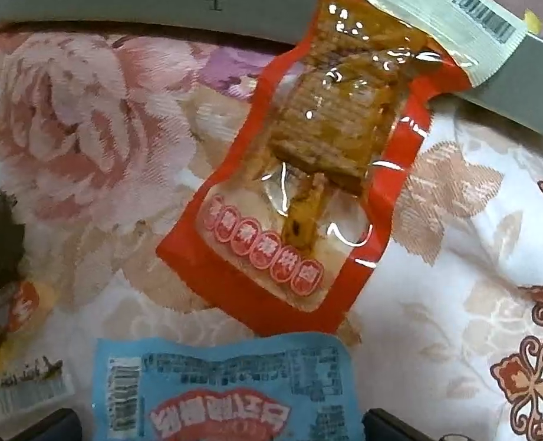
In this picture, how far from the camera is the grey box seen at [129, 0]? 7.4 inches
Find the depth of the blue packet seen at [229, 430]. 4.8 inches
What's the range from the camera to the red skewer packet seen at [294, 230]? 6.0 inches
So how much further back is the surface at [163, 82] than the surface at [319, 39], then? 1.8 inches
